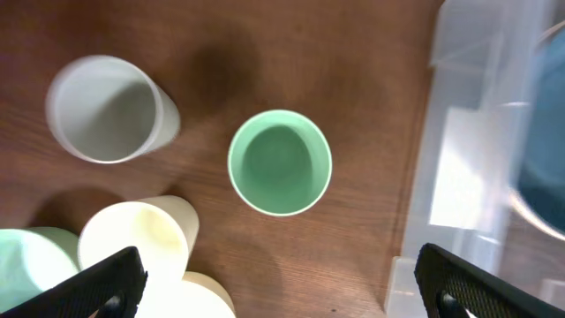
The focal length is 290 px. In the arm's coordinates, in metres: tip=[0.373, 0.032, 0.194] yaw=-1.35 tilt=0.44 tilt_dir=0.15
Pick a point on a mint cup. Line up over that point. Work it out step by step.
Mint cup: pixel (279, 157)
Going straight down, the gripper lands at: (275, 194)
Error right in the picture ≈ 0.004 m
Error up in the picture ≈ 0.033 m
Picture right, in the arm's axes = (cos(yaw), sin(yaw)) = (cos(-1.35), sin(-1.35)) = (0.219, -0.976)
Picture up, in the arm's axes = (-sin(yaw), cos(yaw)) = (0.976, 0.219)
Move = error right · picture right + error up · picture up = 0.004 · (0.219, -0.976) + 0.033 · (0.976, 0.219) = (0.033, 0.003) m
Target = tip + move = (0.373, 0.032) + (0.033, 0.003) = (0.406, 0.035) m
Length of the move = √(0.033² + 0.003²) = 0.033 m
Lined up to begin with (within 0.02 m)? 0.033 ≥ 0.02, so no
